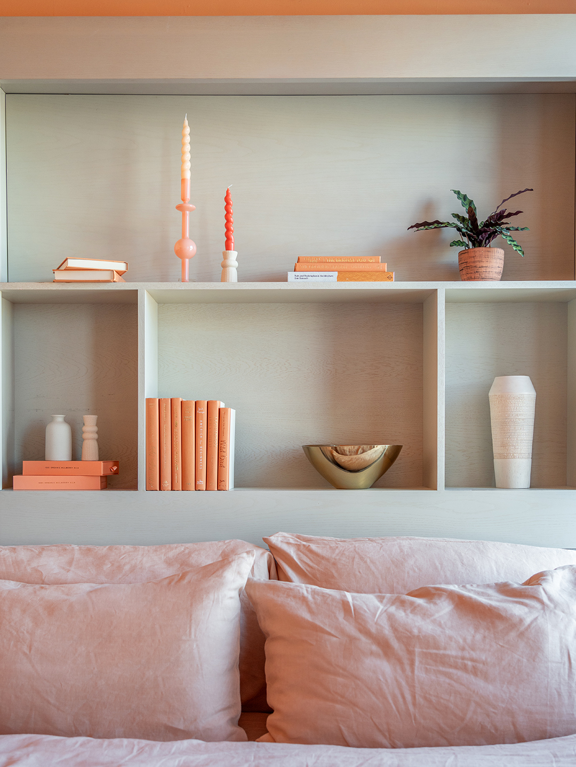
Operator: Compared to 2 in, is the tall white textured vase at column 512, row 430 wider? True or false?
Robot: True.
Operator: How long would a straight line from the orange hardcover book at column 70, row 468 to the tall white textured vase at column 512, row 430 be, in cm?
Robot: Somewhere around 101.8 cm.
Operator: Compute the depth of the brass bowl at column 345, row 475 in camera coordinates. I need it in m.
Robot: I'd say 1.699 m.
